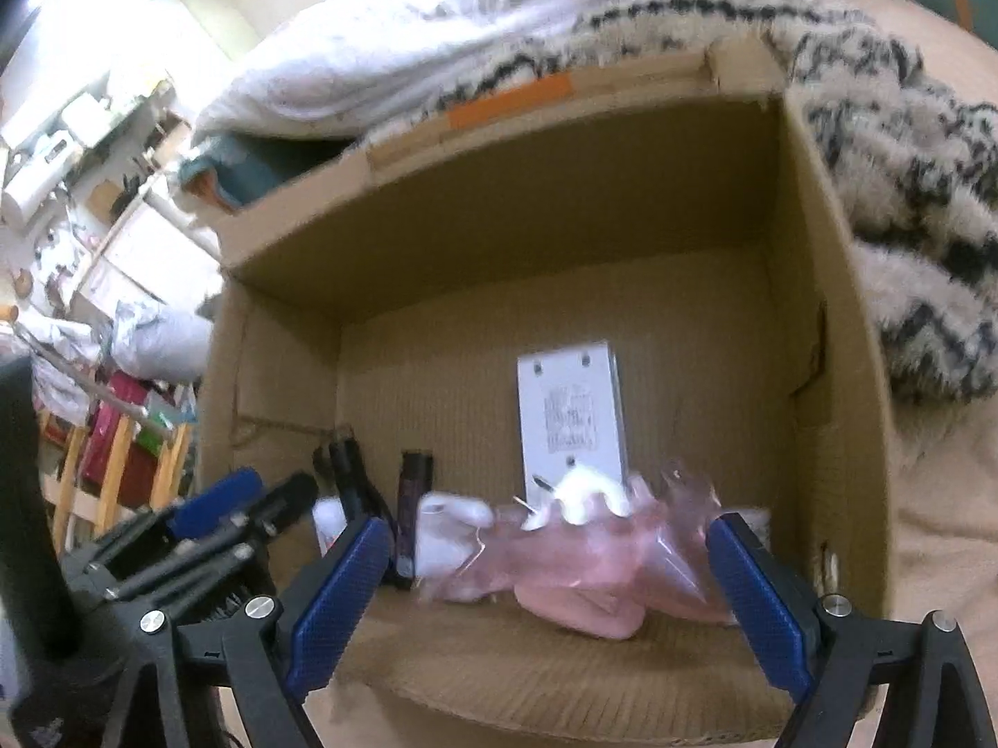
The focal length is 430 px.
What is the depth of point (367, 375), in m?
0.262
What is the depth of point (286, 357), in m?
0.230
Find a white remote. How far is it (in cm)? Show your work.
Pixel: (570, 411)
Edges: (520, 427), (619, 418)
Span in the image = √((619 - 520)² + (427 - 418)²) = 99 px
Real span ≈ 4.5 cm
Depth = focal length · real span / span in the image = 430 · 4.5 / 99 = 19.5 cm
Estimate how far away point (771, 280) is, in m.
0.180
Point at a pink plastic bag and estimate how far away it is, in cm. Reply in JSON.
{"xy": [583, 559], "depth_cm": 14.5}
